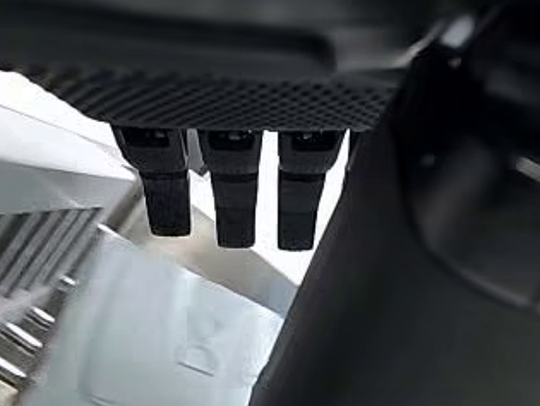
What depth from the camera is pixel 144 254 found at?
0.10 meters

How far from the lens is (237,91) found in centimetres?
7.2

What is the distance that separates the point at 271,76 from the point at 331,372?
3.2 cm

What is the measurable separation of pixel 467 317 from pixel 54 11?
0.154ft

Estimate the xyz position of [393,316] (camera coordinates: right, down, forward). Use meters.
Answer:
(0.012, 0.011, 0.047)

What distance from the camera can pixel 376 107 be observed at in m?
0.07

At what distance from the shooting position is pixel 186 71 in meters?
0.06

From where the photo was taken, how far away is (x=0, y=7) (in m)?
0.05

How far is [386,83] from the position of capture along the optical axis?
0.07m

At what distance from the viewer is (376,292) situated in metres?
0.05

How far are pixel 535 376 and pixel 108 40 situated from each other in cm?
5.2

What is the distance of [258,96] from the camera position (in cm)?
7.3

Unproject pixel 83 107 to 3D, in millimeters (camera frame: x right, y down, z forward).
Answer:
(-29, -15, 83)

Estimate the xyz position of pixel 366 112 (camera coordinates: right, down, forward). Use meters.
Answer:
(0.014, -0.013, 0.075)

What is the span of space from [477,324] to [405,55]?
0.088 feet

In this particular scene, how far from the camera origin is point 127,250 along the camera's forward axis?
102 millimetres
